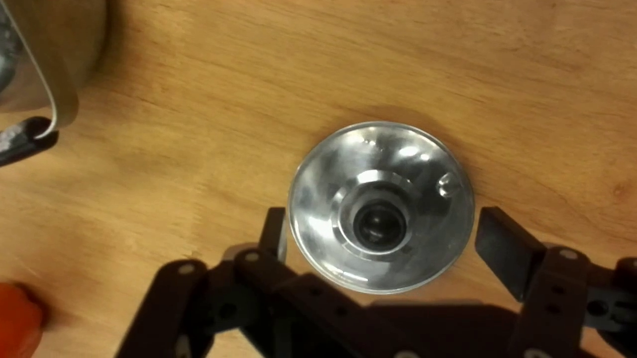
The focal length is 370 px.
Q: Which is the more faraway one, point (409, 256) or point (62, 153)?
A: Point (62, 153)
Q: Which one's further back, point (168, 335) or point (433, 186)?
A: Point (433, 186)
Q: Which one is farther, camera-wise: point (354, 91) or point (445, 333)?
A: Point (354, 91)
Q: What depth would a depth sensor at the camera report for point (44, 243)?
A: 244mm
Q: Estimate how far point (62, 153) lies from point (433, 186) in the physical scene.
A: 218mm
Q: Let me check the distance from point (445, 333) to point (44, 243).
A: 265mm
